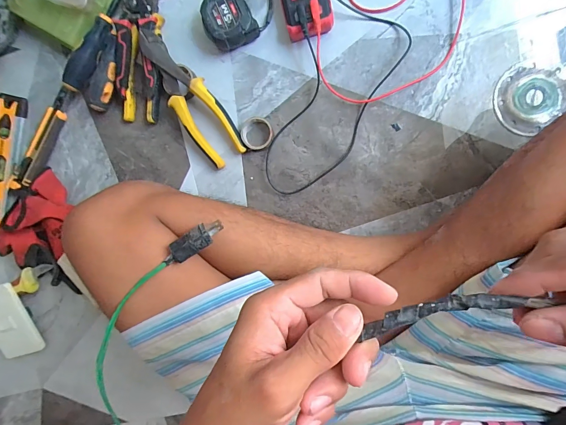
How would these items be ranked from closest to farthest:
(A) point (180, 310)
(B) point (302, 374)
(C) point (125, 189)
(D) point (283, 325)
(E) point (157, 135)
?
(B) point (302, 374) → (D) point (283, 325) → (A) point (180, 310) → (C) point (125, 189) → (E) point (157, 135)

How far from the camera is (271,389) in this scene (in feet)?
0.505

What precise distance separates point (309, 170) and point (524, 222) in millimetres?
253

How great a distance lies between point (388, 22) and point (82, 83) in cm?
42.7

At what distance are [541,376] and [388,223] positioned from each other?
0.223 meters

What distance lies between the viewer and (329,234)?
40.0 centimetres

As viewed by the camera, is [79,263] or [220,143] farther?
[220,143]

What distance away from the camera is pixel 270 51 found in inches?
17.52

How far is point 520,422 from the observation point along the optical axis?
10.84 inches

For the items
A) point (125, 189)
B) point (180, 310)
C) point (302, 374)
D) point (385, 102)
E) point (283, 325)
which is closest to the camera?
point (302, 374)

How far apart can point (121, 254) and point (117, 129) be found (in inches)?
9.48

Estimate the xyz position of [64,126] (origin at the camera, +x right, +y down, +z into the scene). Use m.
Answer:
(-0.333, -0.132, 0.493)

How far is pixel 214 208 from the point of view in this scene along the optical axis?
0.373m

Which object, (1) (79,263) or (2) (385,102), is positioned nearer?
(1) (79,263)

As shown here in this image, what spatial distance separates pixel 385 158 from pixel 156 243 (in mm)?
307

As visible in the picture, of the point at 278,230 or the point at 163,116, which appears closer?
the point at 278,230

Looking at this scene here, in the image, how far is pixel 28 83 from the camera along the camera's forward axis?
1.640 feet

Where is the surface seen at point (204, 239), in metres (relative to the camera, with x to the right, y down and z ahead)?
(-0.079, 0.028, 0.328)

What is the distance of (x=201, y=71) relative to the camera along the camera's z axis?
1.501 ft

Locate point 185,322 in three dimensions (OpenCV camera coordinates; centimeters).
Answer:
(-10.1, 11.4, 33.4)

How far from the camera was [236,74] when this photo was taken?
456mm

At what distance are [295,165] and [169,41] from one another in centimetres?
25.0

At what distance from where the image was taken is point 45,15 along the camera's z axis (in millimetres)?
440
